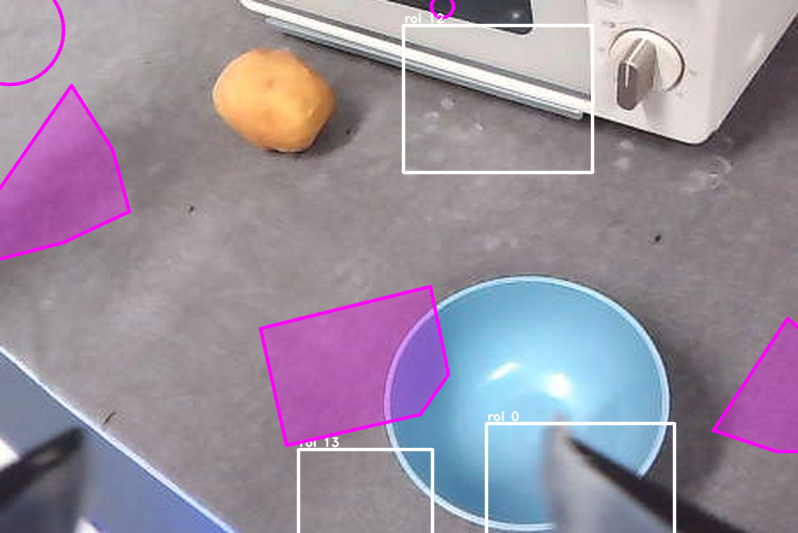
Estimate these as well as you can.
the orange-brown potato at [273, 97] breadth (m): 0.08
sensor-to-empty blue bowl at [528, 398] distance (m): 0.40
